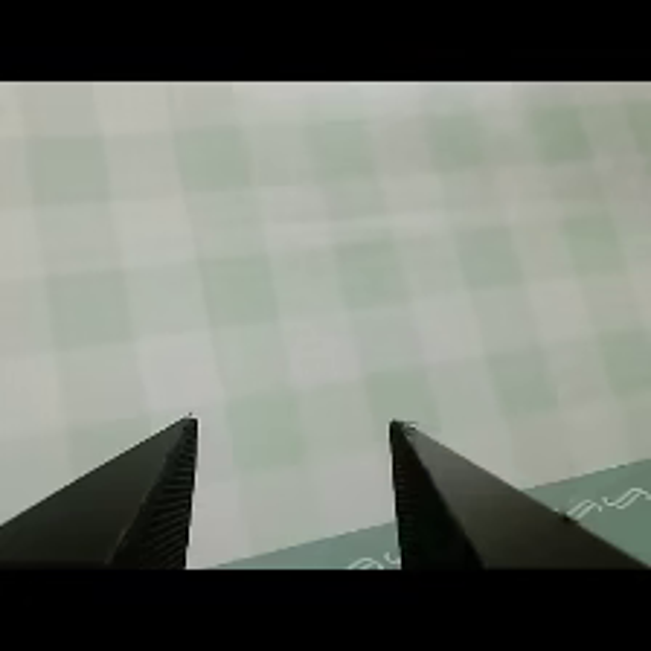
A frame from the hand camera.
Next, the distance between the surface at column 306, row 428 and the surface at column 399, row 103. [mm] 219mm.
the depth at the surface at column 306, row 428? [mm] 372mm.
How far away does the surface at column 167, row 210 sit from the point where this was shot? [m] 0.385m.
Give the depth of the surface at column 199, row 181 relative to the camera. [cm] 39.4cm.
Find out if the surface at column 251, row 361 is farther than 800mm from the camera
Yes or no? No.
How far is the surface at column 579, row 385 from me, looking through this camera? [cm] 42.4cm.
